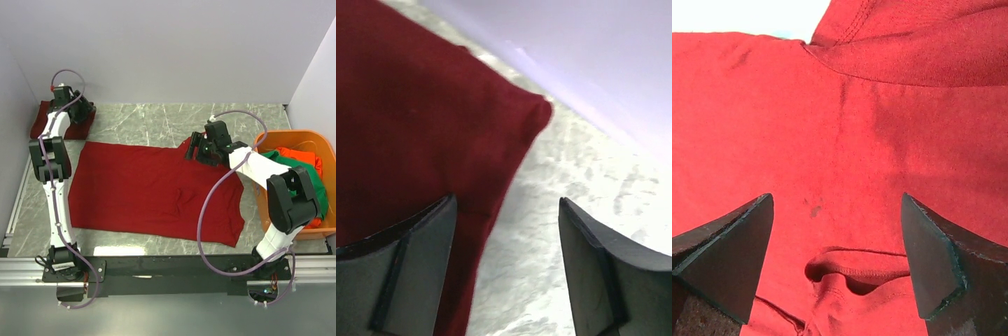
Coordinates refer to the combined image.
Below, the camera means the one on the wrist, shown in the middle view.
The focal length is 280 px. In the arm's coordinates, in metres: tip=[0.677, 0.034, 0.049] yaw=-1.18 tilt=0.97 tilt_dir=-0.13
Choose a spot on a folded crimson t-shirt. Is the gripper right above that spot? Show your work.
Folded crimson t-shirt: pixel (386, 126)
Going straight down, the gripper lands at: (487, 196)
Offset right in the picture ≈ -0.055 m
Offset up in the picture ≈ 0.039 m
Picture right, in the arm's axes = (cos(yaw), sin(yaw)) = (cos(-1.18), sin(-1.18)) = (0.381, -0.925)
Picture up, in the arm's axes = (-sin(yaw), cos(yaw)) = (0.925, 0.381)
Move = offset right × picture right + offset up × picture up = -0.055 × (0.381, -0.925) + 0.039 × (0.925, 0.381) = (0.015, 0.066) m
Goal = tip + move = (0.677, 0.034) + (0.015, 0.066) = (0.692, 0.100) m
Length of the move = √(0.015² + 0.066²) = 0.068 m
Lined up (within 0.02 m)? 0.068 ≥ 0.02, so no
